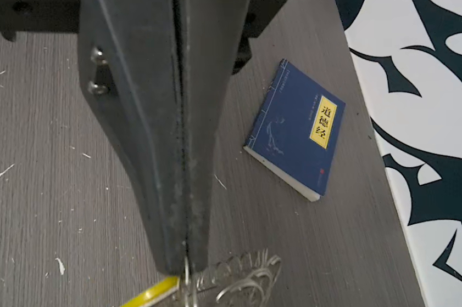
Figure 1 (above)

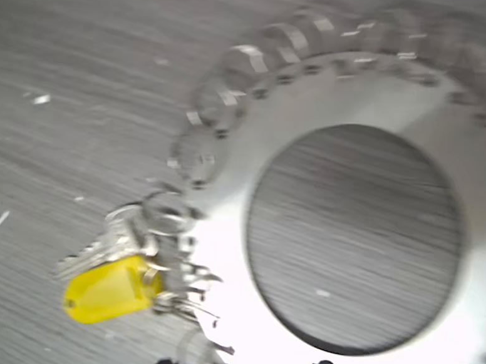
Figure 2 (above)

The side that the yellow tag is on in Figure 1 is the right.
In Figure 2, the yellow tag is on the left.
